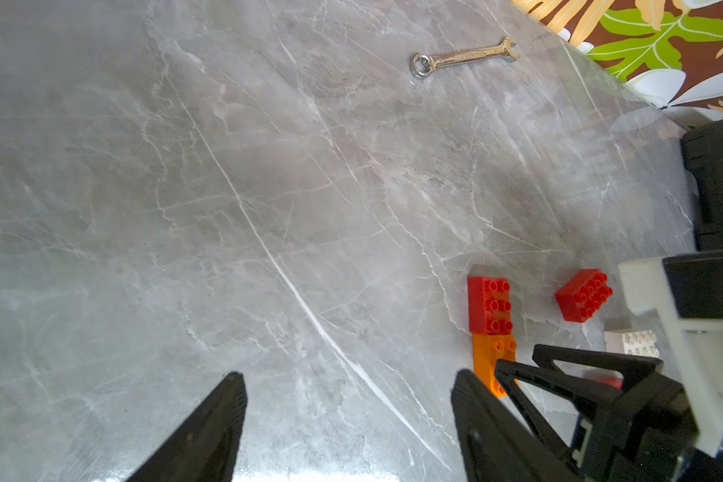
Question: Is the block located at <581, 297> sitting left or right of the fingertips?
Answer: Right.

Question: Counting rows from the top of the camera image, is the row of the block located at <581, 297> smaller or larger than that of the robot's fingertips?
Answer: Smaller.

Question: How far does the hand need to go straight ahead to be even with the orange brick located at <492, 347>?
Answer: 12 centimetres.

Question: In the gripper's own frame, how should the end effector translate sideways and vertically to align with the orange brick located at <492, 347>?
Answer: Right: 13 centimetres, then down: 12 centimetres.

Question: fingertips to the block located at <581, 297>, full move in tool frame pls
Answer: Right: 25 centimetres, then down: 12 centimetres, then forward: 18 centimetres.

